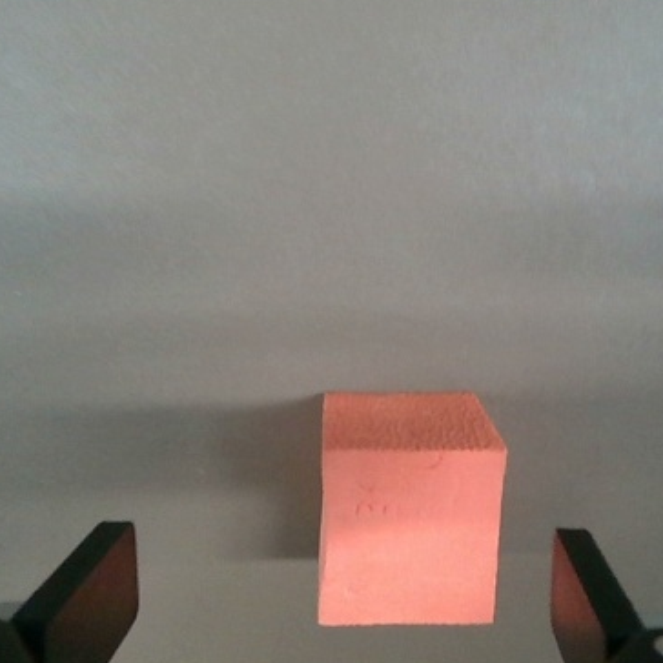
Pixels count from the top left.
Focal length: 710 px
Prompt: Could you estimate how far the orange block is from the camera?
[1] 2.9 cm
[2] 11.2 cm
[3] 5.7 cm
[4] 22.0 cm
Response: 4

Prompt: Measure the orange block for me, longest side.
[1] 4.9 cm
[2] 21.4 cm
[3] 13.1 cm
[4] 8.0 cm
Response: 4

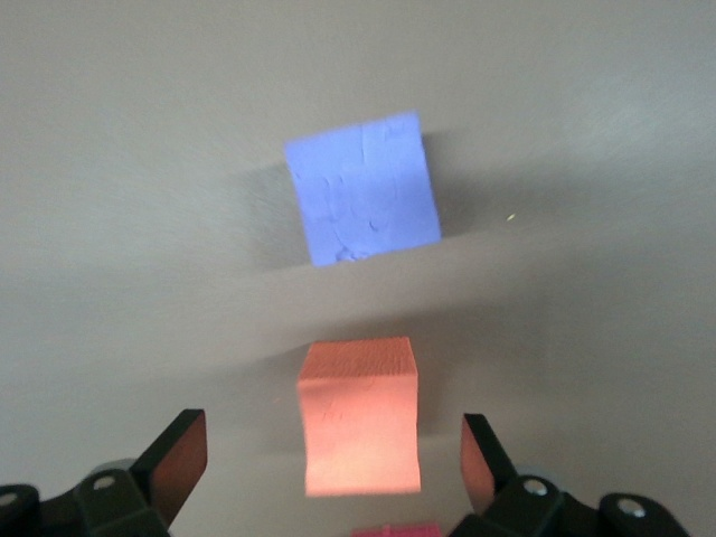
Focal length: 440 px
Prompt: Could you estimate how far the orange block at <356, 385> is from the camera?
[1] 4.1 cm
[2] 12.0 cm
[3] 20.5 cm
[4] 7.1 cm
Response: 3

